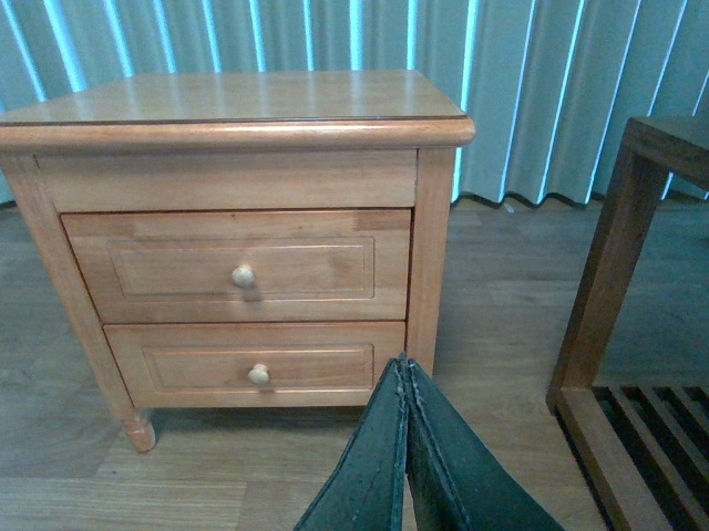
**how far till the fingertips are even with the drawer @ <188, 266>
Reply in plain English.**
Something like 35.5 centimetres.

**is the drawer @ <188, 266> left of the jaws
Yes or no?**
yes

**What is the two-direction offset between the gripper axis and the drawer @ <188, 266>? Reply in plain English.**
Move the gripper 19.6 centimetres left and 17.4 centimetres down.

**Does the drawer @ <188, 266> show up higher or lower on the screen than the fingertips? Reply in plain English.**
The drawer @ <188, 266> is higher in the image.

